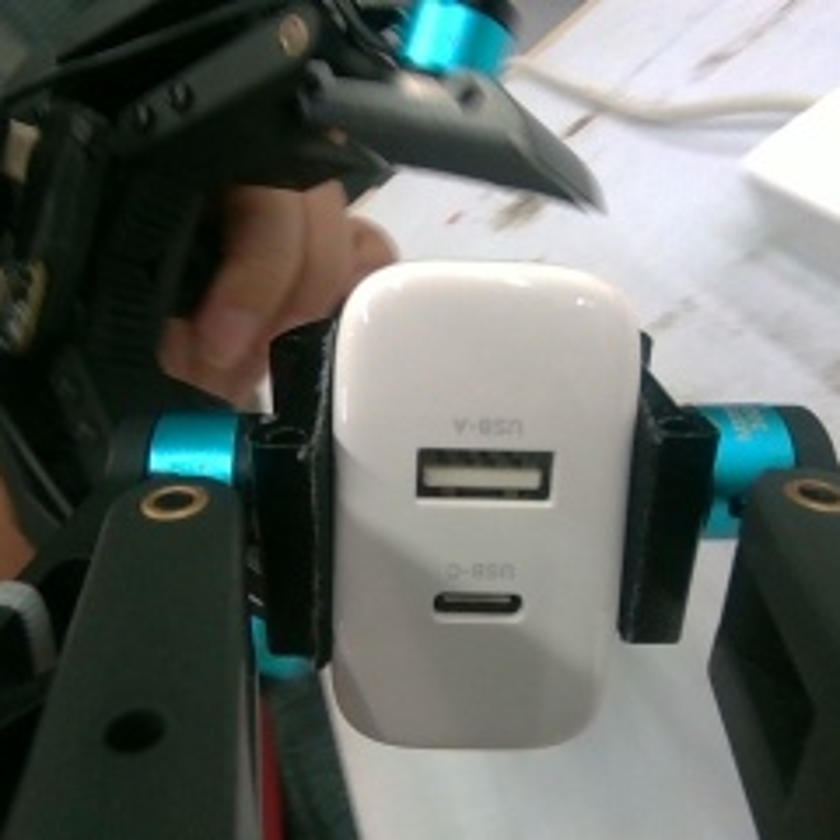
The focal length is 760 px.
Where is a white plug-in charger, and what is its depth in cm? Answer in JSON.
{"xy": [488, 348], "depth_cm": 8.9}
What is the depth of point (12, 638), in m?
0.072
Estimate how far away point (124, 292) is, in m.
0.158
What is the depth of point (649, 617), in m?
0.096
